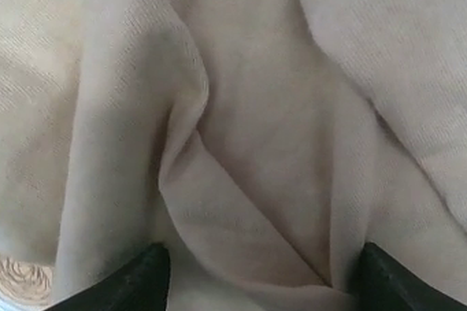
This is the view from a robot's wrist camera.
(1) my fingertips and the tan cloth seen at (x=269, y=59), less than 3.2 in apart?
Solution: yes
